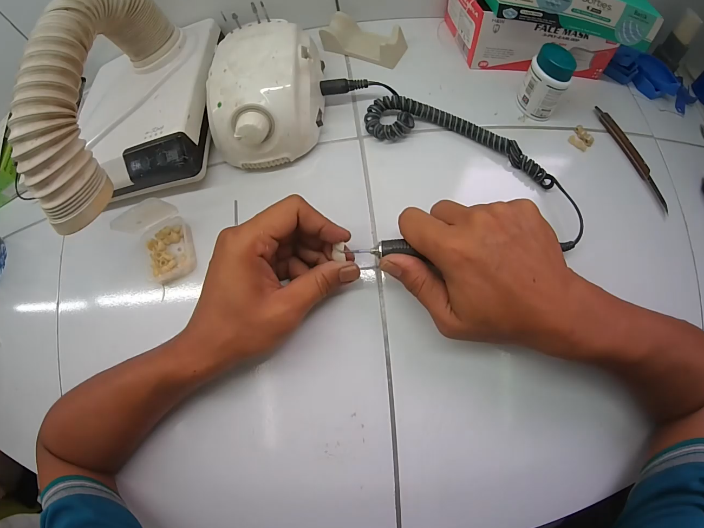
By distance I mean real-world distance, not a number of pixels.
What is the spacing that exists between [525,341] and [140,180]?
356 mm

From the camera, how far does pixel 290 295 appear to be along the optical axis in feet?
0.731

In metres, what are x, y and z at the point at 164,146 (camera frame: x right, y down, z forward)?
(-0.166, -0.106, 0.250)

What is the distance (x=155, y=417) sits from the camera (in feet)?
0.773

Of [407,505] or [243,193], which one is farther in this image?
[243,193]

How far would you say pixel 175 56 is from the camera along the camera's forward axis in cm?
26.3

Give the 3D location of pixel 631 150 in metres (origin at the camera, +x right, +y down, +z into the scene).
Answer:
(0.330, -0.131, 0.268)

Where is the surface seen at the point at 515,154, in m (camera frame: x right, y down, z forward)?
(0.155, -0.102, 0.273)

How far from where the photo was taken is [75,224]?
0.572ft

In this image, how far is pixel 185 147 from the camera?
256mm

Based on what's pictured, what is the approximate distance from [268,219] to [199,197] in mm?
136

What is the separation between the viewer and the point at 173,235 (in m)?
0.291

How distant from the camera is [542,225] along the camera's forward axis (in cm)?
20.9

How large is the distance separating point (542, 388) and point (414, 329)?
129mm

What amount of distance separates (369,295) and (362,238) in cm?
4.8

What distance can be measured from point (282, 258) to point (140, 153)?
0.570 feet

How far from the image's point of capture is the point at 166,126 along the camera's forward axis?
9.88 inches

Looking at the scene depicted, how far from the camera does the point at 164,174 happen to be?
10.48 inches

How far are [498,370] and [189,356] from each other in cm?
24.0
